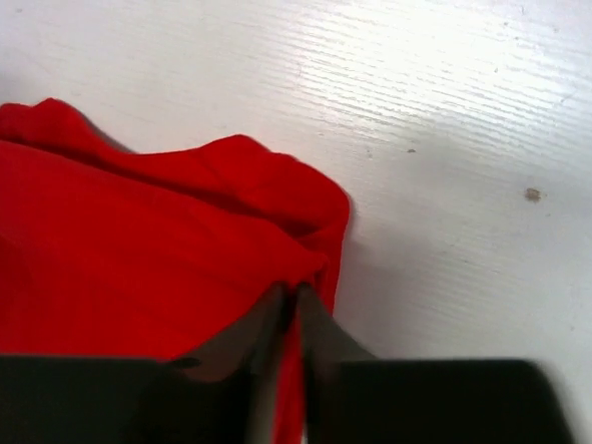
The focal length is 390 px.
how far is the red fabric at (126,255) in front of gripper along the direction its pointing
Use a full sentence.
The forward offset of the red fabric from the gripper's fingertips along the tool axis is 0.049 m.

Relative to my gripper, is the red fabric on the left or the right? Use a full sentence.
Relative to the gripper, the red fabric is on the left.

